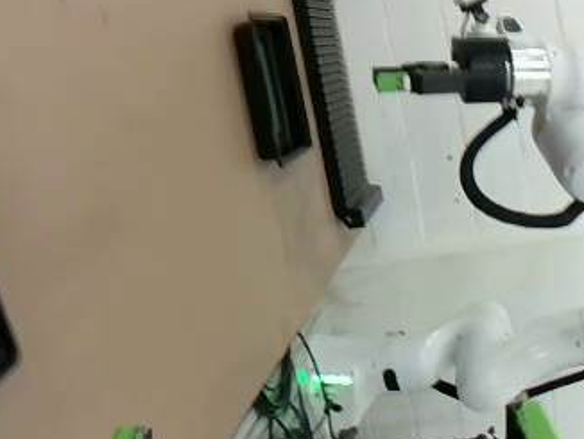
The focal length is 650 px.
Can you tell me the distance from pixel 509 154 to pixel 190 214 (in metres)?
1.720

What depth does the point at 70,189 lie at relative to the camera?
1.442ft

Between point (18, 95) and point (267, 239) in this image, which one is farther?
point (267, 239)

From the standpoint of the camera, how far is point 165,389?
0.518 metres

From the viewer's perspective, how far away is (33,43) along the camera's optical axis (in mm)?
412

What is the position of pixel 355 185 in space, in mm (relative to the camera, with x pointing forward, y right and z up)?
(1101, 108, 58)

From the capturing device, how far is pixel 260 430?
100.2 centimetres

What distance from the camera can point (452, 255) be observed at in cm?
219.4

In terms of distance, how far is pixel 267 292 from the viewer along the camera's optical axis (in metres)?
0.749

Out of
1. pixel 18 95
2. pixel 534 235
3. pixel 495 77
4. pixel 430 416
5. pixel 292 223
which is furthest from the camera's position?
pixel 430 416

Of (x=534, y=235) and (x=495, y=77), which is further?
(x=534, y=235)

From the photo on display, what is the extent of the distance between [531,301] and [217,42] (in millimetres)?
1762

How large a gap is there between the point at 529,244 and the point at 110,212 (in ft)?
6.162

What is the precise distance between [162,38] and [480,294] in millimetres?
1824

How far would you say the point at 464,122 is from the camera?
6.940 ft

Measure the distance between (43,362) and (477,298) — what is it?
1.978 m

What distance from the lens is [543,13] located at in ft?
6.356

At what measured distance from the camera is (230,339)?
2.115 feet

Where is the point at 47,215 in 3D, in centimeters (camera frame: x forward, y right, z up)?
(41.3, -16.4, 0.3)

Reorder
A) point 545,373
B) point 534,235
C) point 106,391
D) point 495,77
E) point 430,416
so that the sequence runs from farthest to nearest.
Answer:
point 430,416, point 534,235, point 545,373, point 495,77, point 106,391

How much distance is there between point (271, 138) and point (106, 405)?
15.97 inches

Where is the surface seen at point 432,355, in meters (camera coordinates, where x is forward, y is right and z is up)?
(1.157, 0.257, -0.252)

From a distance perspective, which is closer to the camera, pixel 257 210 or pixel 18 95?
pixel 18 95
